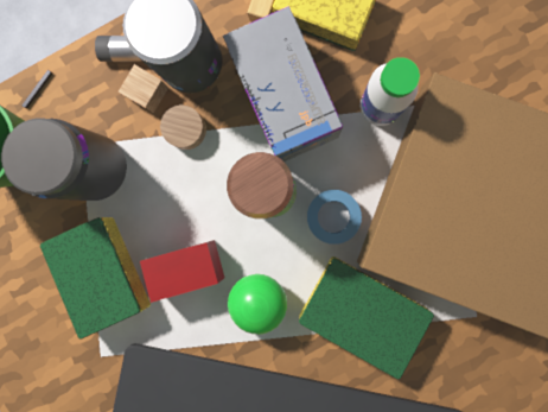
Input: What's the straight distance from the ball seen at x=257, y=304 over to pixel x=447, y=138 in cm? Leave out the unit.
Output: 22.8
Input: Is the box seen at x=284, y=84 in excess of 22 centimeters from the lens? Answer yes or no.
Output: yes
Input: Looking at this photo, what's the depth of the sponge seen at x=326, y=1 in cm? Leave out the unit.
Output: 53.5
